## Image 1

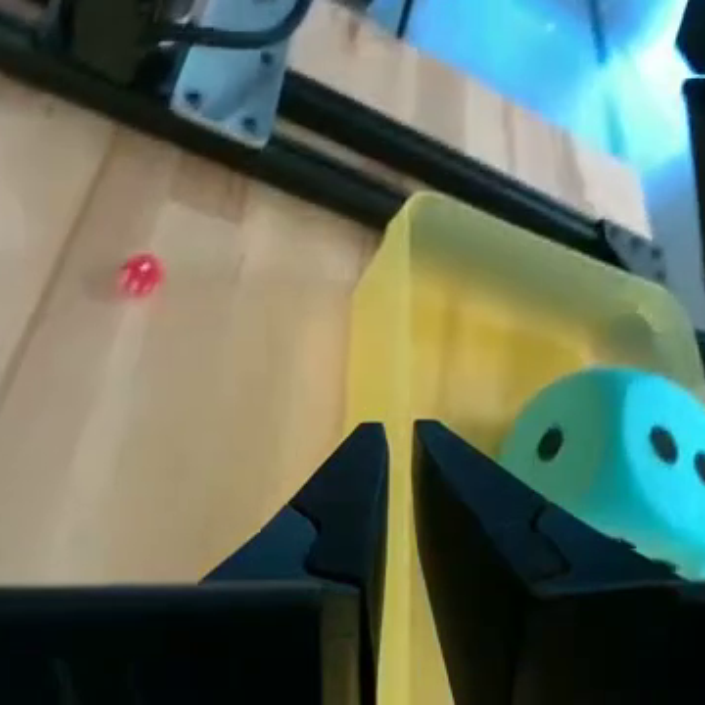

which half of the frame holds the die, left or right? Right.
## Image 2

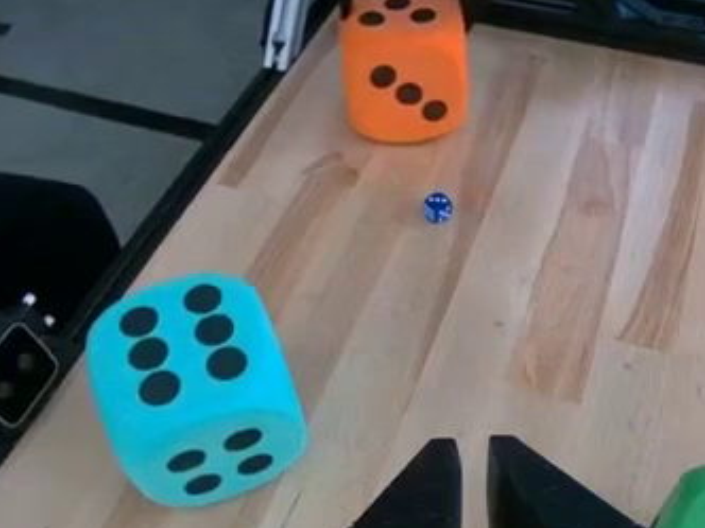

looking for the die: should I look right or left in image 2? Left.
